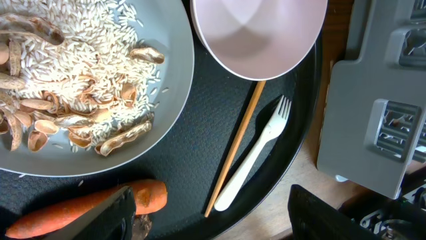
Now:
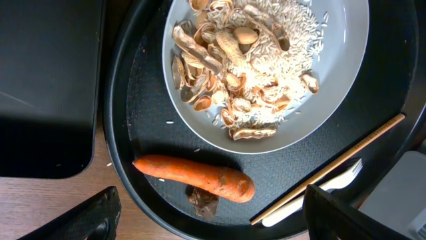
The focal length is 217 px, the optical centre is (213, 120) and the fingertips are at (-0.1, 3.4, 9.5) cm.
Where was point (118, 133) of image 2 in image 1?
out of view
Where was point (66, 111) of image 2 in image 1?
out of view
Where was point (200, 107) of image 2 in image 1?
[39, 145]
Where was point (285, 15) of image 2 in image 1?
[44, 1]
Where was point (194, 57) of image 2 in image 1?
out of view
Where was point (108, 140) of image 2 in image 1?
out of view
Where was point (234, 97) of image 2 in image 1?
[57, 119]
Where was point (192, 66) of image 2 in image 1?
out of view
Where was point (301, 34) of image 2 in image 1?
[88, 11]
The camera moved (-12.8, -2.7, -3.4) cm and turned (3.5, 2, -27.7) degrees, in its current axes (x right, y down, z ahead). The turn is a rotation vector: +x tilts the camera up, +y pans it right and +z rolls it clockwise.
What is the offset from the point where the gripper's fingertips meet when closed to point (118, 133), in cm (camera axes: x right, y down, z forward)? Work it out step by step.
Match in image 1: out of view, so can't triangulate
Depth: about 18.3 cm
Right of the camera = (x - centre x) * depth / focal length = (118 - 213) * 18.3 / 217 = -8.0 cm
Down from the camera = (y - centre y) * depth / focal length = (133 - 120) * 18.3 / 217 = 1.1 cm
From the fingertips = (right, down, depth) - fingertips = (-8.0, 1.1, 18.3) - (-0.1, 3.4, 9.5) = (-7.9, -2.3, 8.8) cm
Between the fingers? no
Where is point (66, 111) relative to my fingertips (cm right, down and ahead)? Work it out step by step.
Match in image 1: out of view, so can't triangulate
Depth: about 17.9 cm
Right of the camera: about -12.3 cm
Down from the camera: about -0.8 cm
From the fingertips = (right, down, depth) - fingertips = (-12.3, -0.8, 17.9) - (-0.1, 3.4, 9.5) = (-12.2, -4.2, 8.4) cm
Between the fingers? no
